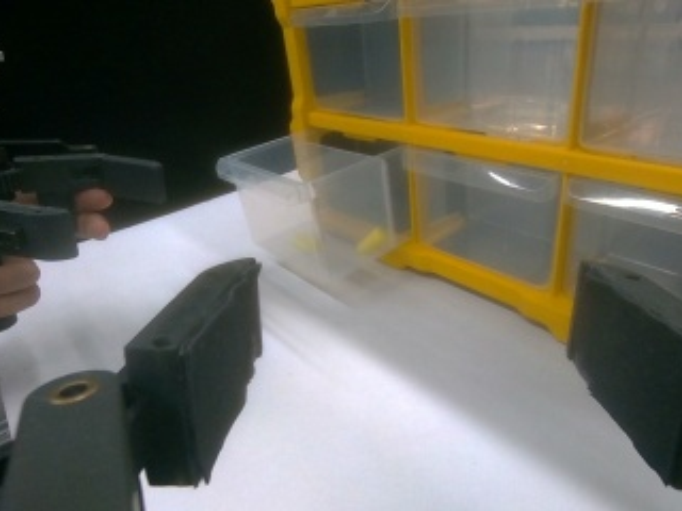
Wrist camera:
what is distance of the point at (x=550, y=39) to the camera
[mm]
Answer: 237 mm.
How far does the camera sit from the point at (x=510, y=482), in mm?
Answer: 211 mm.
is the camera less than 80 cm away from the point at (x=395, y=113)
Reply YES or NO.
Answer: YES.
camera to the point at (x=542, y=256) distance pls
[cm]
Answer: 28.9 cm.
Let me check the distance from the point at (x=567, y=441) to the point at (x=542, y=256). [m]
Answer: 0.114 m.
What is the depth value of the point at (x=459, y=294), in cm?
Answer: 34.7 cm.
